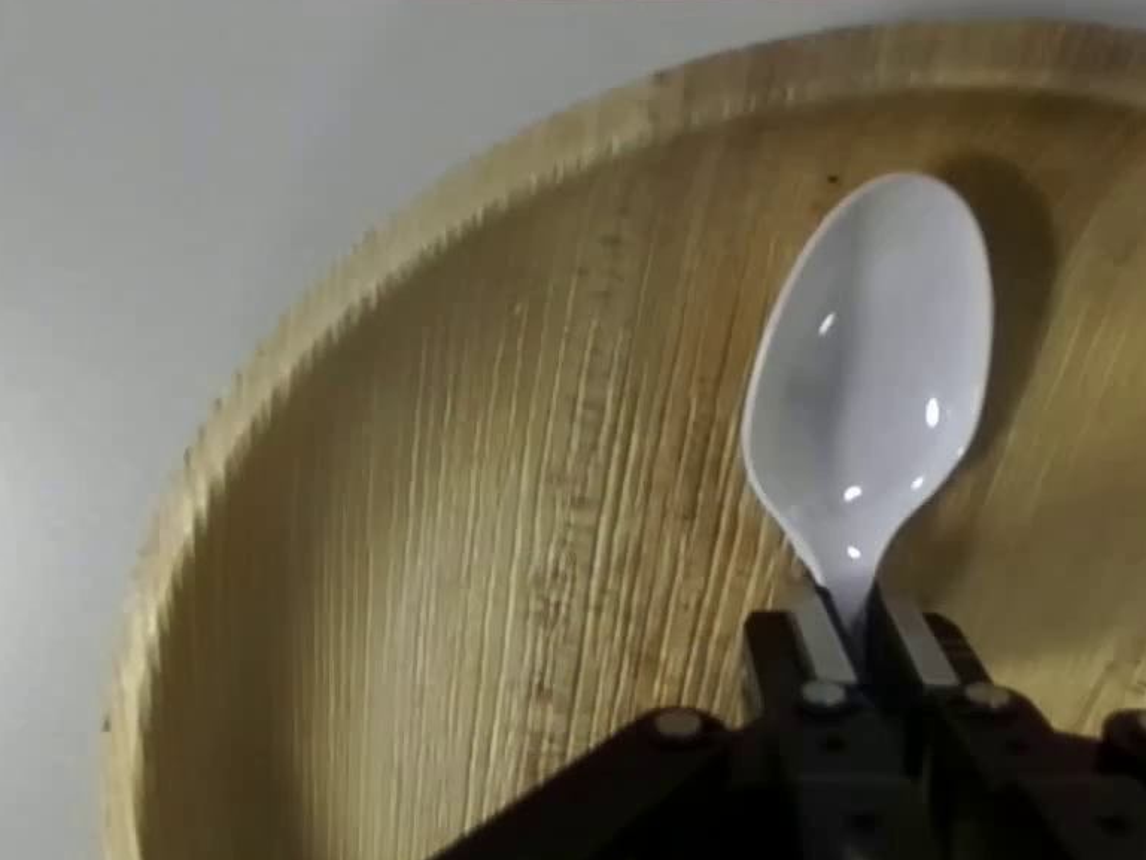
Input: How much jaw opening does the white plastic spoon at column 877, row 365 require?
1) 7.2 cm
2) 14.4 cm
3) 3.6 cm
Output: 3
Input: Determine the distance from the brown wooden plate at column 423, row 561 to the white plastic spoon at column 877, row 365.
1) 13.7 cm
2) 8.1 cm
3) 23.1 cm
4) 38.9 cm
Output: 2
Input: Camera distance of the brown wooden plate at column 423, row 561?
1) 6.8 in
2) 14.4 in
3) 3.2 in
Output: 1
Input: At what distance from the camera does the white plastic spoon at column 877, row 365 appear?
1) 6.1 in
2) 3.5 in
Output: 1
